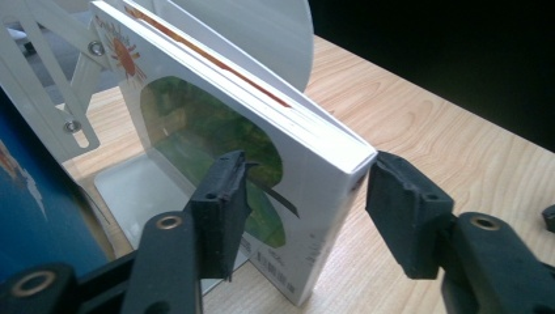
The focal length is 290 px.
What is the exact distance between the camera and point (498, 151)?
0.30m

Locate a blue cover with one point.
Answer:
[33,196]

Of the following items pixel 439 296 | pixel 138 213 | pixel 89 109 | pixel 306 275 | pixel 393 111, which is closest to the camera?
pixel 306 275

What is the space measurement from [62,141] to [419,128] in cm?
32.8

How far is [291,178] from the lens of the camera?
0.10 metres

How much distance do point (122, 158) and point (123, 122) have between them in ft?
0.17

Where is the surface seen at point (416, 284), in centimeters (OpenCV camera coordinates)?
(9.5, 8.7, 19.3)

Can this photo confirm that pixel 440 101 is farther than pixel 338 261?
Yes

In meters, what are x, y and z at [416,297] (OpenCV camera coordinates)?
(0.092, 0.093, 0.187)

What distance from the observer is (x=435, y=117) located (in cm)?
33.1

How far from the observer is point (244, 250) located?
0.19m

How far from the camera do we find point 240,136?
0.10m

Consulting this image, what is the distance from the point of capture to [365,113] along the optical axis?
0.32m

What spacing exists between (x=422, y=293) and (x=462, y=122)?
224 mm

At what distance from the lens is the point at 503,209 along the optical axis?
24.5cm

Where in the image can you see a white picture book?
[216, 131]

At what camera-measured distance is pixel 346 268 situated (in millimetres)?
196

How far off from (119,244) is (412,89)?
364mm
